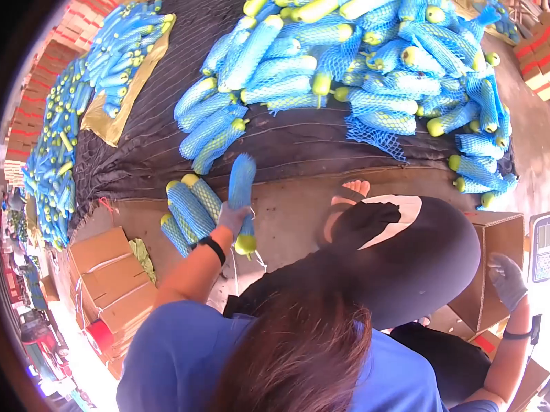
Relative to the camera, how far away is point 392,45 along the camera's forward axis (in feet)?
1.305

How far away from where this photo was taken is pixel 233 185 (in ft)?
1.994

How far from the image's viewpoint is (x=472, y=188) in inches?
19.80

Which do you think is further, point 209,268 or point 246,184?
point 246,184

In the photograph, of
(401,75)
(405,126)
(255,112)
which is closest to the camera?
(401,75)

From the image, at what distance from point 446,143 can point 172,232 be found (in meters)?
1.095

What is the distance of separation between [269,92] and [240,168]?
0.274m

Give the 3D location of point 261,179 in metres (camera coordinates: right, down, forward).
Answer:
(-0.048, -0.089, 0.710)

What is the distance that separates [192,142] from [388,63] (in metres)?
0.660

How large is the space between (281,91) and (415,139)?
1.633ft

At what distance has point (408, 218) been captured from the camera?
201mm

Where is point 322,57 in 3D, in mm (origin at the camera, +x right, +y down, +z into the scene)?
(128, -475, 539)

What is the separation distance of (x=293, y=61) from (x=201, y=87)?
351mm

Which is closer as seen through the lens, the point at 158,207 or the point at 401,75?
the point at 401,75

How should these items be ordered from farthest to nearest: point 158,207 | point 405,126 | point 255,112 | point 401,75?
1. point 158,207
2. point 255,112
3. point 405,126
4. point 401,75

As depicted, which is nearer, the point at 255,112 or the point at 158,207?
the point at 255,112

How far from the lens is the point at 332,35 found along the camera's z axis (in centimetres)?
47.7

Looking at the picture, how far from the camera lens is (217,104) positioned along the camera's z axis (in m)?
0.661

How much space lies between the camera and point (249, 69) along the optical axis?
1.805 ft

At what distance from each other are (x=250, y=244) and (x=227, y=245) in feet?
0.285

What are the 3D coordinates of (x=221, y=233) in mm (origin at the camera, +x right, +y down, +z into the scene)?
(-131, 65, 500)

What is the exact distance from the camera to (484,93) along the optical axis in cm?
38.1

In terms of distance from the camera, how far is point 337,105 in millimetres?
655
